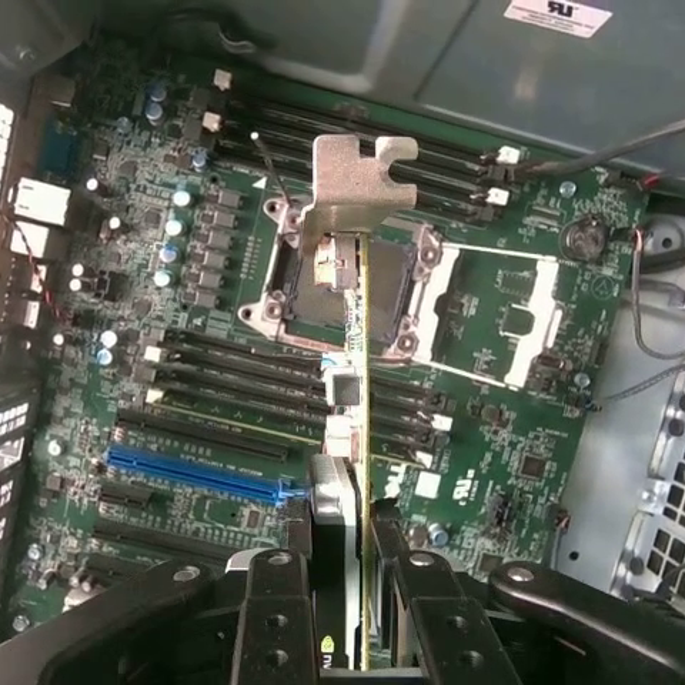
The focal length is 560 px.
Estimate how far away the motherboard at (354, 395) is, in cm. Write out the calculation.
Real span ~ 28.8 cm
Edges: (45, 334), (578, 439)
Apparent span = sqrt((578 - 45)**2 + (439 - 334)**2) = 543 px
Distance = focal length * real span / apparent span = 560 * 28.8 / 543 = 29.7 cm
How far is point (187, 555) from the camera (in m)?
0.299
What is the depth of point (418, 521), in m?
0.303
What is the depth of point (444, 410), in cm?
27.9
